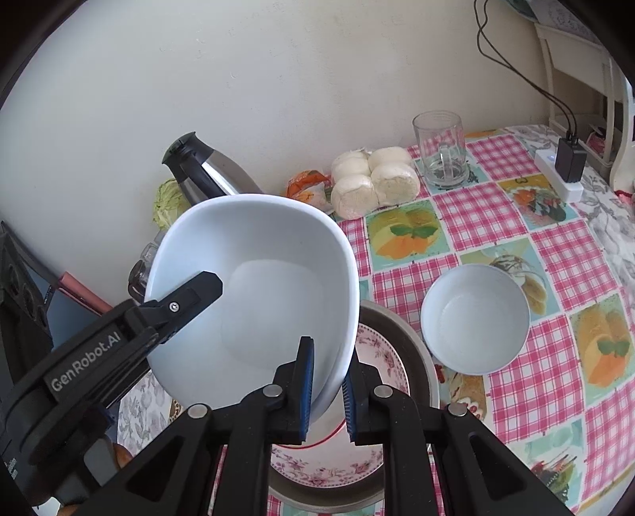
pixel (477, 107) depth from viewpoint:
366 millimetres
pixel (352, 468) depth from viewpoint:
177 millimetres
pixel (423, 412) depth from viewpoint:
68 millimetres
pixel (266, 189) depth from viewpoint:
595 millimetres
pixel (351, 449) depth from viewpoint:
197 millimetres
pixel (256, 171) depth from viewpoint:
549 millimetres
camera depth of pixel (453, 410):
61 millimetres
